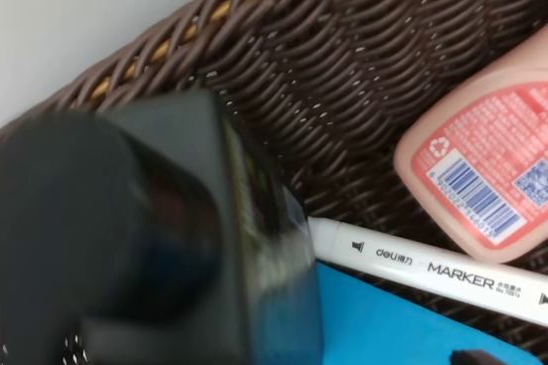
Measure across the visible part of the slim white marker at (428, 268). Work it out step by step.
True size ≈ 1.5 cm
Edges: (423, 290), (435, 247)
Size in pixels = √((435 - 423)² + (290 - 247)²) = 45 px
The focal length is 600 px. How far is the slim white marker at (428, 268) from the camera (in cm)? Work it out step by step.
Distance from the camera = focal length · true size / size in pixels = 600 · 1.5 / 45 = 20.0 cm
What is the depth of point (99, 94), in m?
0.174
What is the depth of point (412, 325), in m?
0.204
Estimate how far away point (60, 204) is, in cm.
8.4
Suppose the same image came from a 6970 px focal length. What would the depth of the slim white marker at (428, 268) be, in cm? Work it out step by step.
Distance from the camera = focal length · true size / size in pixels = 6970 · 1.5 / 45 = 232.3 cm
